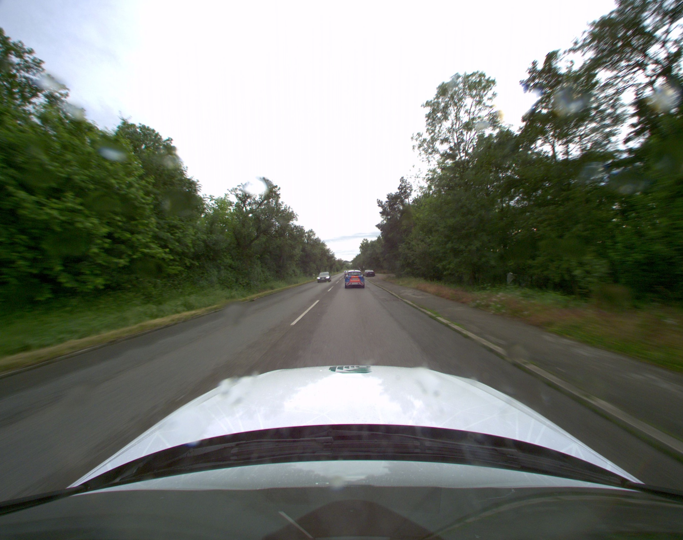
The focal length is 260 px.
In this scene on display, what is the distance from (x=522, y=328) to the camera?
19.5 feet

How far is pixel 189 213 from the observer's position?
15.8 m

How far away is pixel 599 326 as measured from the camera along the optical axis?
4863 mm

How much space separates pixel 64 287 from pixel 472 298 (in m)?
15.1

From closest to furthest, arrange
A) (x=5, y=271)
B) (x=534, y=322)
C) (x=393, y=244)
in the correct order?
(x=534, y=322) < (x=5, y=271) < (x=393, y=244)

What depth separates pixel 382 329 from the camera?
21.4 feet

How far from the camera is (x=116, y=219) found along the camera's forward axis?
12.3 metres

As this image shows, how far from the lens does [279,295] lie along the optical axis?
17733 millimetres

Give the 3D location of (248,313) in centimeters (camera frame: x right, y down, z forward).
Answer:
(-387, 175, 1015)

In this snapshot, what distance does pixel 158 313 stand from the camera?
10.5 meters

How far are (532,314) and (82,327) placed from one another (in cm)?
1245

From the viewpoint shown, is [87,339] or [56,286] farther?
[56,286]

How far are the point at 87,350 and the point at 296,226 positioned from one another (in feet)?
102

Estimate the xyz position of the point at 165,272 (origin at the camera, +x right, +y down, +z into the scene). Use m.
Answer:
(-9.83, 0.23, 13.92)

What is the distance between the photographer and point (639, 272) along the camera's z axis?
699cm

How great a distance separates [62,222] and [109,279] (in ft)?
10.6

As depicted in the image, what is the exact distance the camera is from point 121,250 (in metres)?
12.0

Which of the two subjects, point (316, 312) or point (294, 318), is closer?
point (294, 318)

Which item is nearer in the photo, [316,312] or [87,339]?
[87,339]

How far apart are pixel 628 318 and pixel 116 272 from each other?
653 inches

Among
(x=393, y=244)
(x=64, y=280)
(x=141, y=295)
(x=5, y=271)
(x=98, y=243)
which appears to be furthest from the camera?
(x=393, y=244)

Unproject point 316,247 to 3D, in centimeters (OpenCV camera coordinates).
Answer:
(-625, -438, 5392)

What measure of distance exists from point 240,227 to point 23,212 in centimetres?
1362
